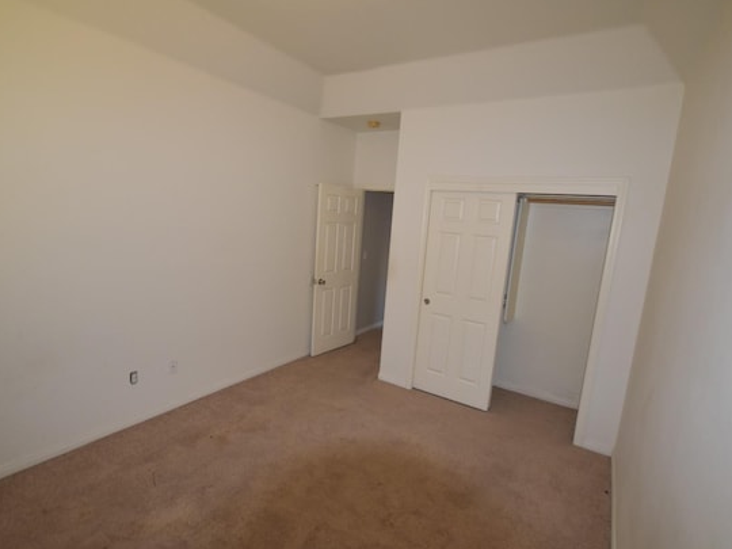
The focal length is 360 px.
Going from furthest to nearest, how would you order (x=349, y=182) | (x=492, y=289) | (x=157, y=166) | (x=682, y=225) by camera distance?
(x=349, y=182), (x=492, y=289), (x=157, y=166), (x=682, y=225)

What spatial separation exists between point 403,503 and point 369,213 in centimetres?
387

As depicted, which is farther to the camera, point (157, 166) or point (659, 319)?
point (157, 166)

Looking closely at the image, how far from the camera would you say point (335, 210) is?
4.33 m

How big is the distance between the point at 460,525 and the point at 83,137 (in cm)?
331

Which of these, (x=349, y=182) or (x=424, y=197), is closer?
(x=424, y=197)

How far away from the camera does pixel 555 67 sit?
272cm

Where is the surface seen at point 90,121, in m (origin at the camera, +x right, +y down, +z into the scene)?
(-1.77, -0.98, 2.31)

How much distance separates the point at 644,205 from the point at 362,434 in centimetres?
272

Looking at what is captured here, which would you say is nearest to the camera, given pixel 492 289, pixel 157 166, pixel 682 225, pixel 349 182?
pixel 682 225

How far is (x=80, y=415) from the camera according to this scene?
2.49 meters

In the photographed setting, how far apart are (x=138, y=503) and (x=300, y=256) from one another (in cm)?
264

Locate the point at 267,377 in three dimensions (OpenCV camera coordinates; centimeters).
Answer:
(-104, 109, 380)

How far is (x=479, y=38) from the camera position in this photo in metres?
2.73

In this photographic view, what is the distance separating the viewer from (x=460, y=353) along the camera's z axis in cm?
352

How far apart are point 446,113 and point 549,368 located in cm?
272

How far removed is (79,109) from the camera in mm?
2255

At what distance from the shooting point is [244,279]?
3.55 meters

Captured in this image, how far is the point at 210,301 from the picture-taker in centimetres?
326

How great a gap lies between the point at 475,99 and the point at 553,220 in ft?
4.57

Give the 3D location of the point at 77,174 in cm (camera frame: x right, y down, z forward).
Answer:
(-184, -64, 230)

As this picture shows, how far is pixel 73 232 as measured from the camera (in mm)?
2322

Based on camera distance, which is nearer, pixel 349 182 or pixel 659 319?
pixel 659 319
